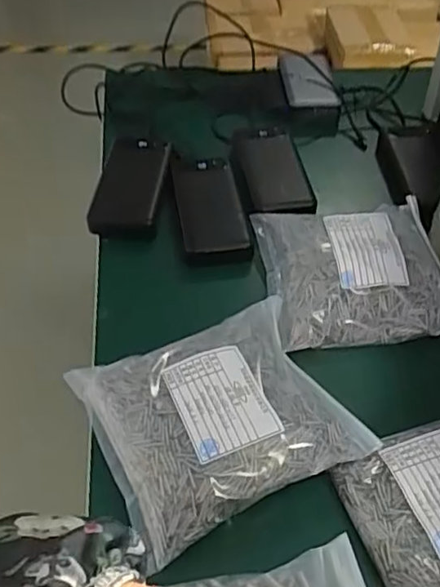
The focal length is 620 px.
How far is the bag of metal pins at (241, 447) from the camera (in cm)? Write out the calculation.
Opposite edges: (140, 536), (376, 435)
True size ≈ 20.9 cm
Size in pixels = √((376 − 140)² + (536 − 435)²) = 257 px
Distance = focal length × true size ÷ size in pixels = 620 × 20.9 ÷ 257 = 50.4 cm
